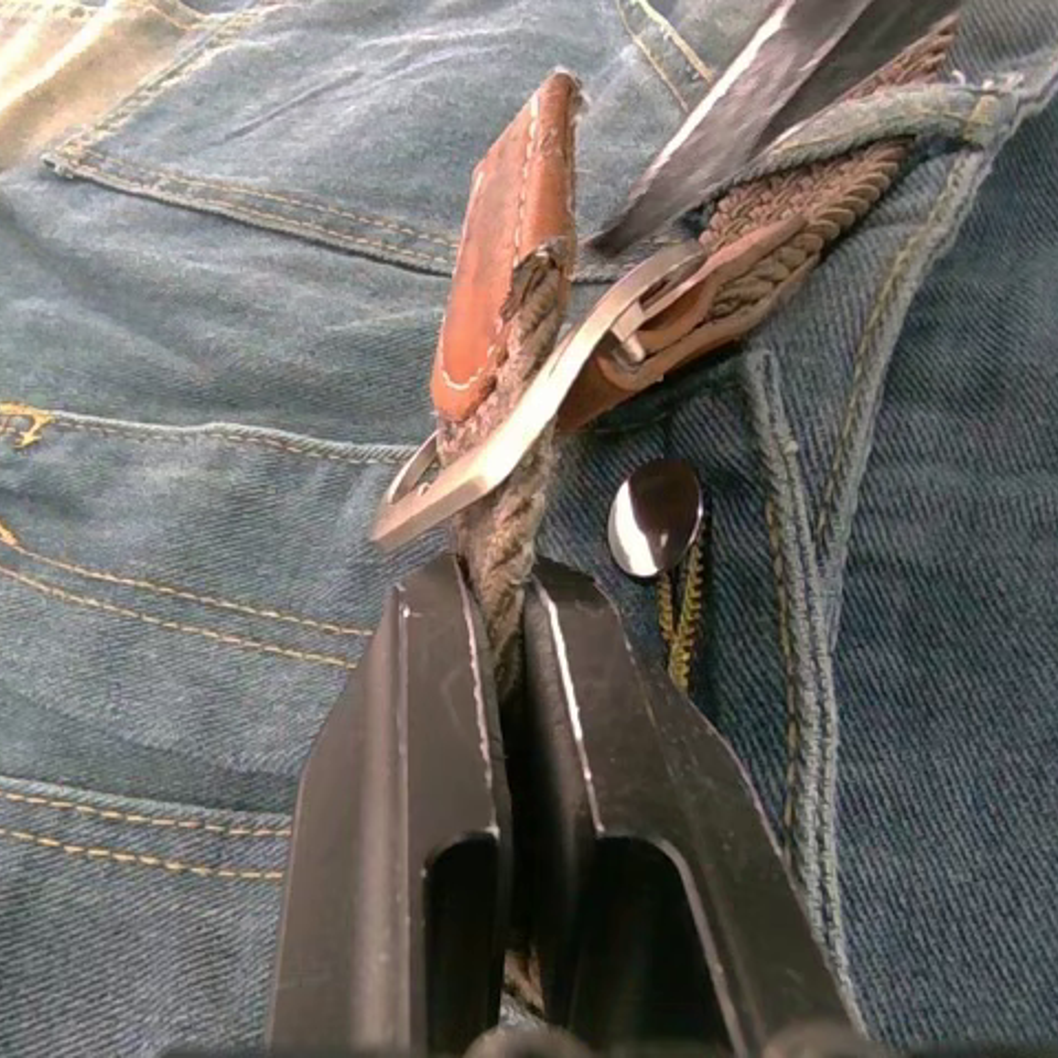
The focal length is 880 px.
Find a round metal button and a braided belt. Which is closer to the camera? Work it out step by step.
Round metal button: pixel (653, 519), depth ≈ 11.7 cm
Braided belt: pixel (508, 519), depth ≈ 8.4 cm
Comparison: 8.4 < 11.7
Answer: braided belt
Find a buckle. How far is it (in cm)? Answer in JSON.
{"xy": [541, 406], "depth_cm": 8.6}
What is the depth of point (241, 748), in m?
0.130
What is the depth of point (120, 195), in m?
0.236
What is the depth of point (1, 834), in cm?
13.1
